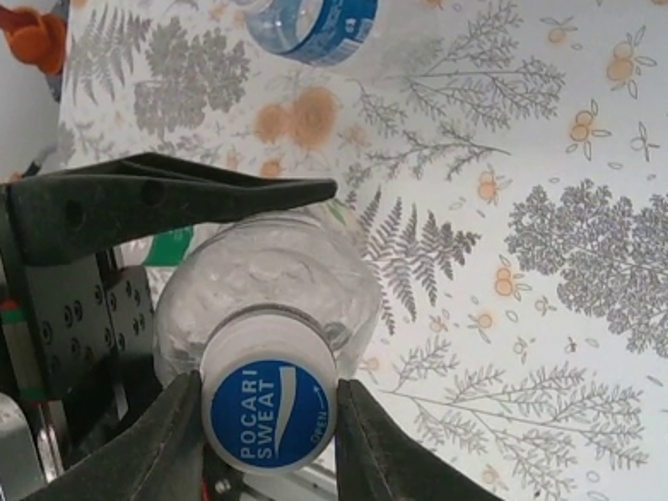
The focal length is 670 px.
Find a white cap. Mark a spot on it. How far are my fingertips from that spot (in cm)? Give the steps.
Where the fingertips would meet: pixel (272, 390), depth ≈ 14.9 cm
White cap: pixel (267, 365), depth ≈ 13.5 cm
Forward = object depth − fingertip depth = 13.5 − 14.9 = -1.4 cm
Right of the fingertips ≈ -0.1 cm
Down from the fingertips ≈ -0.7 cm
Distance = √(forward² + right² + down²) = √((-1.4)² + (-0.1)² + (-0.7)²) = 1.6 cm
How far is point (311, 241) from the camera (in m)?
0.206
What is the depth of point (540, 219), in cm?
39.0
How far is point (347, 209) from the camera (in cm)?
47.8
